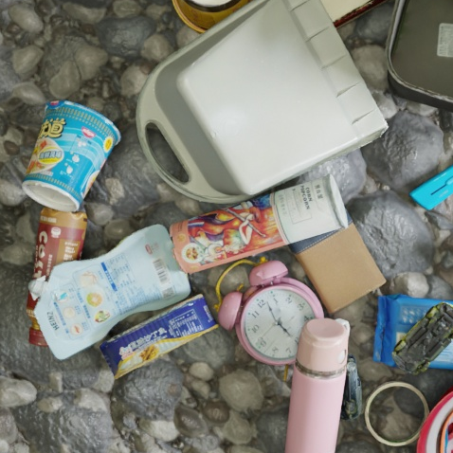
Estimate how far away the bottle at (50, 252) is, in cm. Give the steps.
Edges: (64, 211), (42, 346)
Real size ≈ 17.4 cm
Size in the image = sqrt((64 - 42)^2 + (346 - 211)^2) = 137 px
Focal length ≈ 870 px
Depth = focal length * real size / size in the image = 870 * 17.4 / 137 = 110.5 cm
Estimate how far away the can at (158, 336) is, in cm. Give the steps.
Edges: (106, 362), (208, 310)
Real size ≈ 14.6 cm
Size in the image = sqrt((208 - 106)^2 + (362 - 310)^2) = 114 px
Depth = focal length * real size / size in the image = 870 * 14.6 / 114 = 111.4 cm
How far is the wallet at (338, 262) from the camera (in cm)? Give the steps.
Edges: (318, 236), (354, 301)
Real size ≈ 9.7 cm
Size in the image = sqrt((354 - 318)^2 + (301 - 236)^2) = 74 px
Depth = focal length * real size / size in the image = 870 * 9.7 / 74 = 114.0 cm
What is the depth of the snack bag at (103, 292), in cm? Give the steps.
Edges: (38, 323), (174, 255)
Real size ≈ 19.1 cm
Size in the image = sqrt((174 - 38)^2 + (323 - 255)^2) = 152 px
Depth = focal length * real size / size in the image = 870 * 19.1 / 152 = 109.3 cm
